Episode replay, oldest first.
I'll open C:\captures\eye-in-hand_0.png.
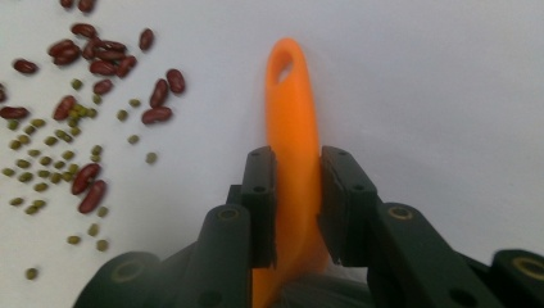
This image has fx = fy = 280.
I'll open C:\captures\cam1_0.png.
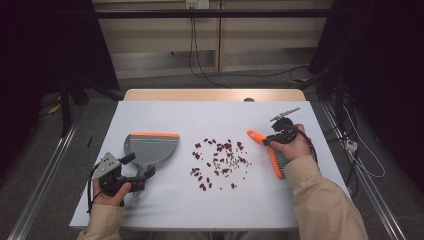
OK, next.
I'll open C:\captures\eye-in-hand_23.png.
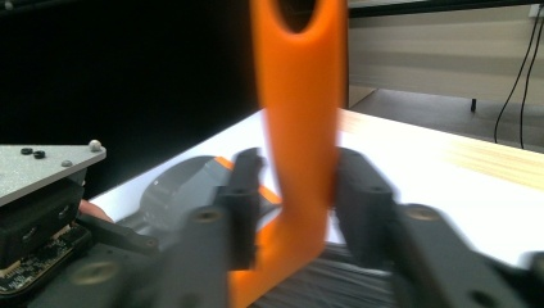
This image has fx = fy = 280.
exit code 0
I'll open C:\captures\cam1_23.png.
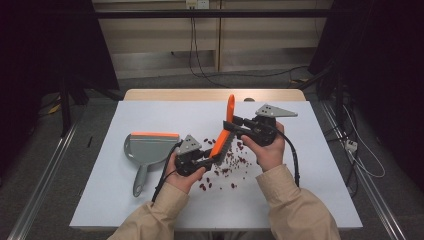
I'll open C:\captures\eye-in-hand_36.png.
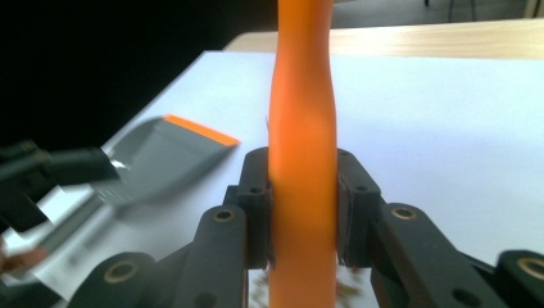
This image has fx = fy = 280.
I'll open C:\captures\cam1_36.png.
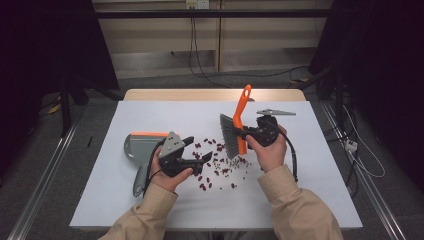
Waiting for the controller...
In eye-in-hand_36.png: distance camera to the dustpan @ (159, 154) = 386 millimetres
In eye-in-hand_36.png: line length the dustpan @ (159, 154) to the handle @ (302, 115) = 346 millimetres
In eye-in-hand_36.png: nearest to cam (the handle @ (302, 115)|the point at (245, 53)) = the handle @ (302, 115)
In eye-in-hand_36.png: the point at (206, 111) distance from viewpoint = 418 millimetres
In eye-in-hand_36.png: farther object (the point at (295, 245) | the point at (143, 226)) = the point at (143, 226)
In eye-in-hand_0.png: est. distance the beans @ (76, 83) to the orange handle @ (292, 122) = 134 millimetres
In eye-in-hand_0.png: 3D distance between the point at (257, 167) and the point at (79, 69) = 143 millimetres
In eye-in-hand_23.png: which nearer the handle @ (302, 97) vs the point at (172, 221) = the handle @ (302, 97)
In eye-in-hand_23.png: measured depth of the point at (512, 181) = 322 millimetres
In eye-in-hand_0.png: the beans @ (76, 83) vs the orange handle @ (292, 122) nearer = the orange handle
